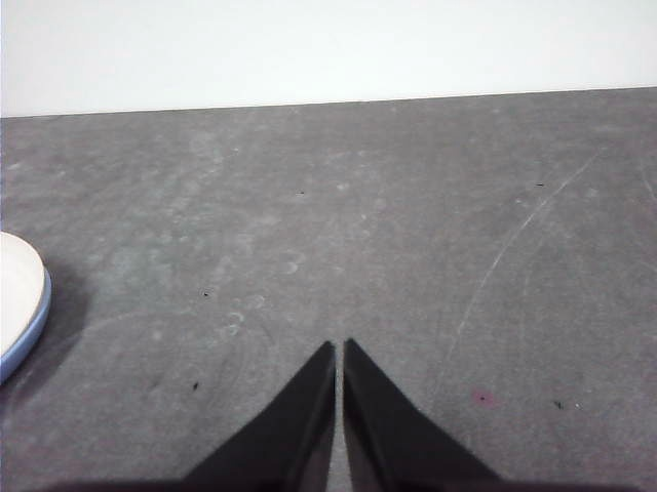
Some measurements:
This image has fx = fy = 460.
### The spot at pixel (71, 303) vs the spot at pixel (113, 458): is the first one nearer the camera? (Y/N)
N

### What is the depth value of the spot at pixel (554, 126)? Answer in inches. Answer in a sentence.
That's 22 in.

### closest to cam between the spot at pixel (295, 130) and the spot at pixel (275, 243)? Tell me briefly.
Going with the spot at pixel (275, 243).

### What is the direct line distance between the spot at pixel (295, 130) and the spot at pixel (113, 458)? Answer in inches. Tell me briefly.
About 18 in.

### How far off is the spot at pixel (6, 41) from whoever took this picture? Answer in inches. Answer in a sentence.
It's 26 in away.

